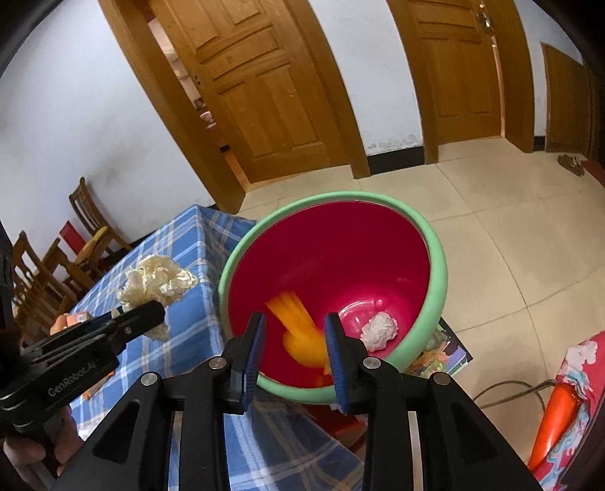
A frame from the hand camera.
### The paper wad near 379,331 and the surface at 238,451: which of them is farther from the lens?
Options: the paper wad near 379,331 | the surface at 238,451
the paper wad near 379,331

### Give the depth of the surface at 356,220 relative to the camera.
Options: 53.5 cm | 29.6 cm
29.6 cm

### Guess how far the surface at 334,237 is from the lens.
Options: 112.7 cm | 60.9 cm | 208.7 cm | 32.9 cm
32.9 cm

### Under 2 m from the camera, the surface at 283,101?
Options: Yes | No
Yes

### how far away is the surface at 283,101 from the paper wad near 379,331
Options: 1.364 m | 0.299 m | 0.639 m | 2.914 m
1.364 m

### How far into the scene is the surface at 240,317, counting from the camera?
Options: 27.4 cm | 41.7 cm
27.4 cm

